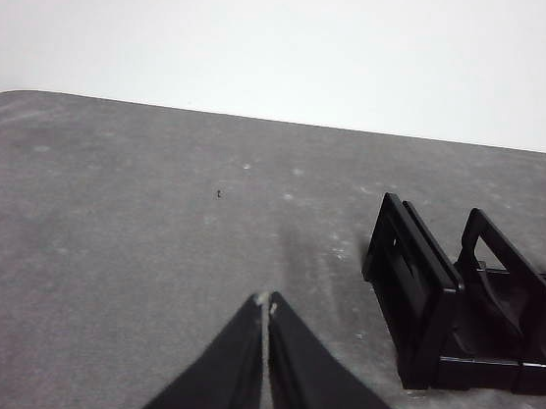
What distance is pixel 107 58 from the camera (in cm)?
69.3

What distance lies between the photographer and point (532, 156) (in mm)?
759

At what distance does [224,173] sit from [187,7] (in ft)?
0.97

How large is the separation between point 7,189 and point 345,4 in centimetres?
51.9

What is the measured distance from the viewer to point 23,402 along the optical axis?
0.786 feet

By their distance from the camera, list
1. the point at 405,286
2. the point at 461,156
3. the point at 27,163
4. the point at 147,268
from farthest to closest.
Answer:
the point at 461,156
the point at 27,163
the point at 147,268
the point at 405,286

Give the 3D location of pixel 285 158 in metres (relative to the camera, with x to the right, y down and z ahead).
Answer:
(0.017, -0.063, 0.603)

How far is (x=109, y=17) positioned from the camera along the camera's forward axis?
0.66 meters

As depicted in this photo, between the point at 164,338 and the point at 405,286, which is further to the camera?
the point at 405,286

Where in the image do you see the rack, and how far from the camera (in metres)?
(455,308), 0.255 metres

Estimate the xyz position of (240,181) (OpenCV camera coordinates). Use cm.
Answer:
(-3.8, -2.6, 51.7)

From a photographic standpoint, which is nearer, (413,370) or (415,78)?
(413,370)

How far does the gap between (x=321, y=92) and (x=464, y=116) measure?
24.5 cm

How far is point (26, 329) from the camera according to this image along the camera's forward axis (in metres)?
0.28

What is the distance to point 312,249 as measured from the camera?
1.354 feet

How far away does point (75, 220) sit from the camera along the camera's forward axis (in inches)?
15.68

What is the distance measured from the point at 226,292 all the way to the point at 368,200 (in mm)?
245

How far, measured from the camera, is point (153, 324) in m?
0.30
